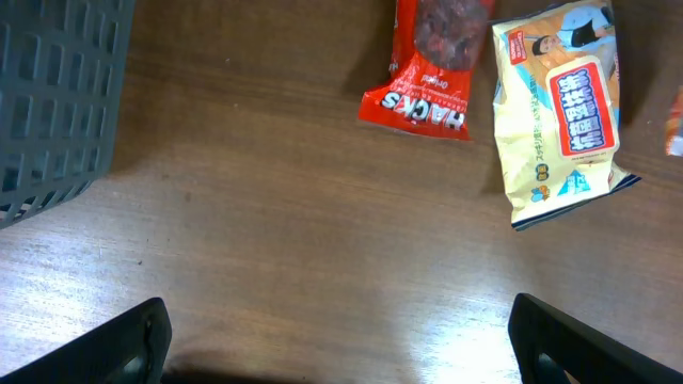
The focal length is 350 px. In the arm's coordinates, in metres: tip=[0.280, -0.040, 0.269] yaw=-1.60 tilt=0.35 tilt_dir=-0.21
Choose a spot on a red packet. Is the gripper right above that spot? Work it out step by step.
Red packet: pixel (418, 105)
Where the gripper would land: (324, 194)
Error right in the image ≈ 0.091 m
Error up in the image ≈ 0.094 m
Image right, in the arm's axes = (cos(yaw), sin(yaw)) = (cos(-1.60), sin(-1.60)) = (-0.029, -1.000)
Image up, in the arm's axes = (-sin(yaw), cos(yaw)) = (1.000, -0.029)
Move = error right × image right + error up × image up = 0.091 × (-0.029, -1.000) + 0.094 × (1.000, -0.029) = (0.091, -0.094) m
Target = tip + move = (0.280, -0.040) + (0.091, -0.094) = (0.371, -0.134) m
Length of the move = √(0.091² + (-0.094)²) = 0.131 m
Lined up (within 0.02 m)? 0.131 ≥ 0.02, so no
